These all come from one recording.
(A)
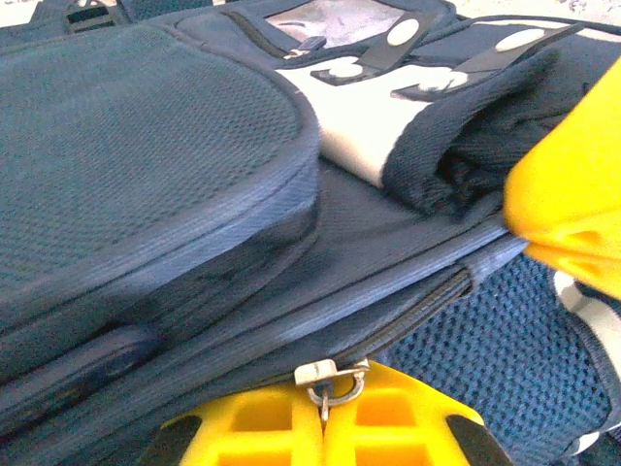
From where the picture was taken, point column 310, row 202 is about 0.082 meters away.
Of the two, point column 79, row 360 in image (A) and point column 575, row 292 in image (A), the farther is point column 575, row 292 in image (A).
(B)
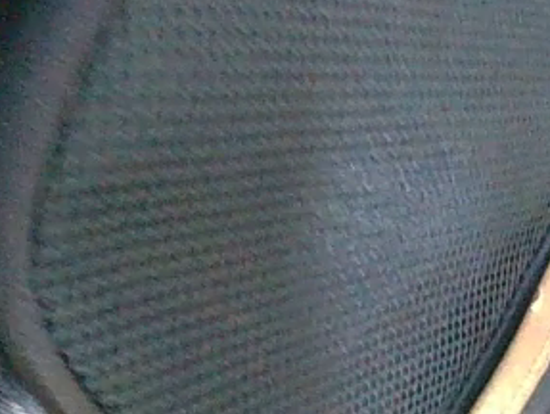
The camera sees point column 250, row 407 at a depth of 0.103 meters.
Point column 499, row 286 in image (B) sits 0.136 meters from the camera.
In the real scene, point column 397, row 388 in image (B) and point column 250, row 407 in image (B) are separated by 0.031 meters, point to point.
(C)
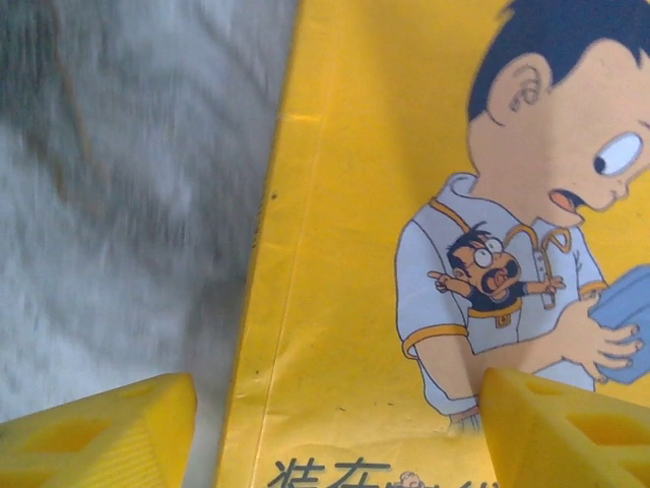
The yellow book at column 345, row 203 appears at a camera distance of 0.088 meters.
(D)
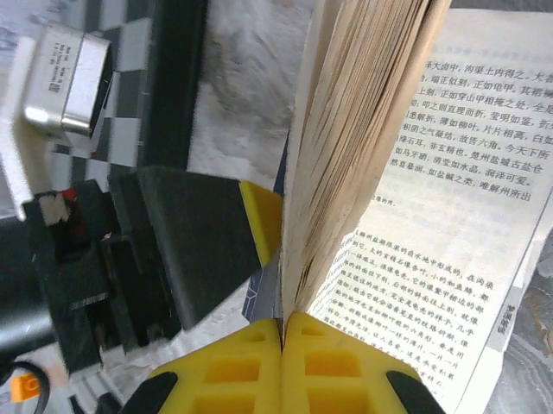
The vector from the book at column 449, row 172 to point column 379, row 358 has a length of 0.130 meters.
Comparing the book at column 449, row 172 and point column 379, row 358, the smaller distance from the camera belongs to point column 379, row 358.
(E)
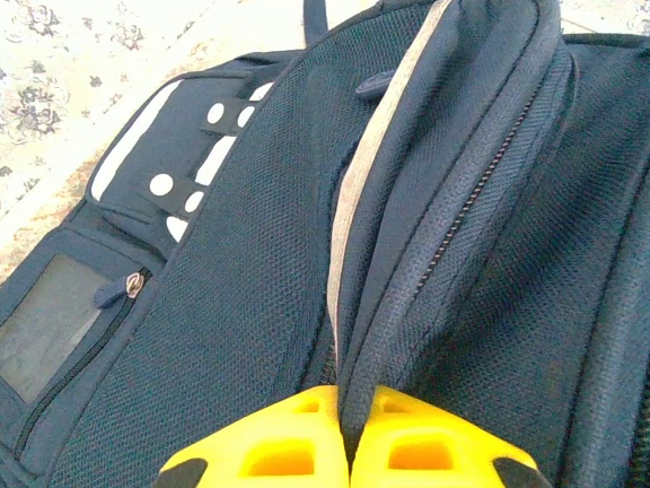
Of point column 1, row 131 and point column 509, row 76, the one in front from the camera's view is point column 509, row 76.
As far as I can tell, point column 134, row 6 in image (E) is 0.424 meters from the camera.
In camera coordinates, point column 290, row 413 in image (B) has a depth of 0.108 meters.
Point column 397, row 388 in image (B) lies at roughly 0.122 meters from the camera.
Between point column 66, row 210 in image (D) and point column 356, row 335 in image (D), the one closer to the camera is point column 66, row 210 in image (D).
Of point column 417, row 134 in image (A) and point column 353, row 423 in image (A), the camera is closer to point column 353, row 423 in image (A).
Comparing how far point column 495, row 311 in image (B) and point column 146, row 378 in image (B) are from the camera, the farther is point column 495, row 311 in image (B).
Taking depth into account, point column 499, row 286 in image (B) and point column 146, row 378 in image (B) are 0.074 meters apart.
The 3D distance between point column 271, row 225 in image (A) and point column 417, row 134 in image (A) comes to 0.039 meters.
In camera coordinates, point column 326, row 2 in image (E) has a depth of 0.463 meters.
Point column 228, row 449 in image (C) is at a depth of 0.101 meters.
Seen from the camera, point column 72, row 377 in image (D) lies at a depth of 0.104 meters.
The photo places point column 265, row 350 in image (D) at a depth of 0.072 meters.
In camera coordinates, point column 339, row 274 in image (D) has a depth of 0.201 meters.
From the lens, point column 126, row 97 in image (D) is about 0.283 meters away.
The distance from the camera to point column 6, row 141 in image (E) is 0.389 meters.
